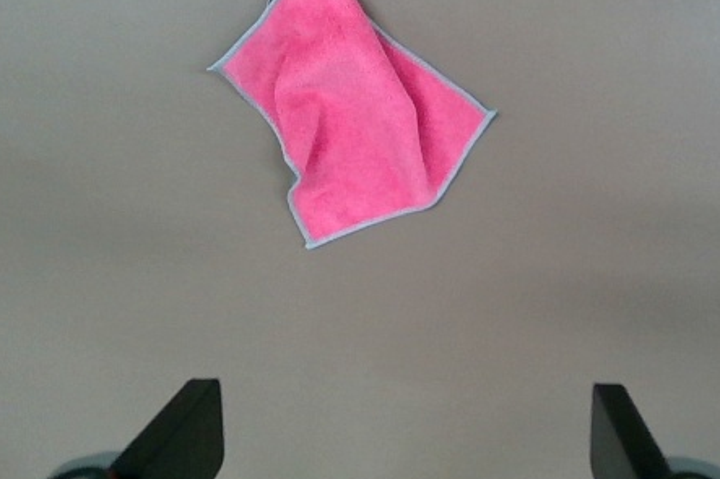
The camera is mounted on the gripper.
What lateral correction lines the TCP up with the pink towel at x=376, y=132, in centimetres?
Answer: Left: 5.6 centimetres
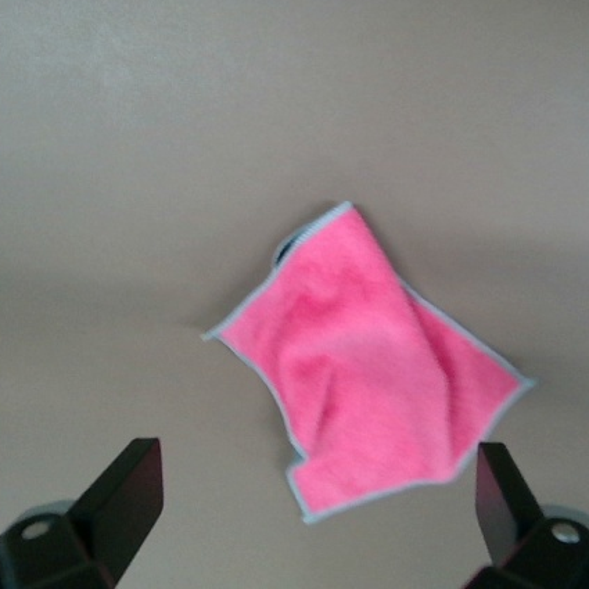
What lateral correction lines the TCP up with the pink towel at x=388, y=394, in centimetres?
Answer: Right: 3.6 centimetres
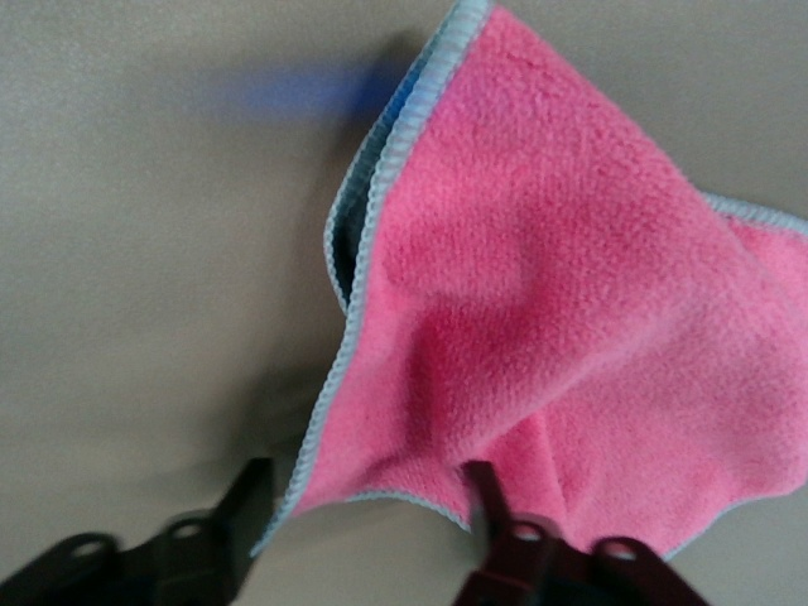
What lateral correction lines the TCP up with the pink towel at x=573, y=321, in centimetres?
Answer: Right: 5.3 centimetres
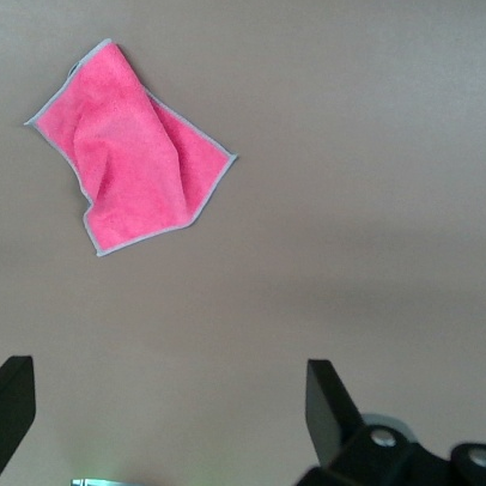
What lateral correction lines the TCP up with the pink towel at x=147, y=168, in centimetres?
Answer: Left: 5.6 centimetres
